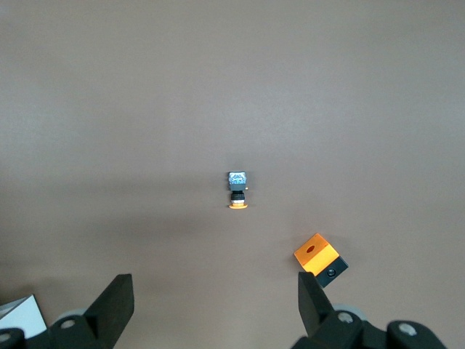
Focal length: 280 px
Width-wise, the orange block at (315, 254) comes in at 0.071m.
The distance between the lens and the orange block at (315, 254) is 0.561m.
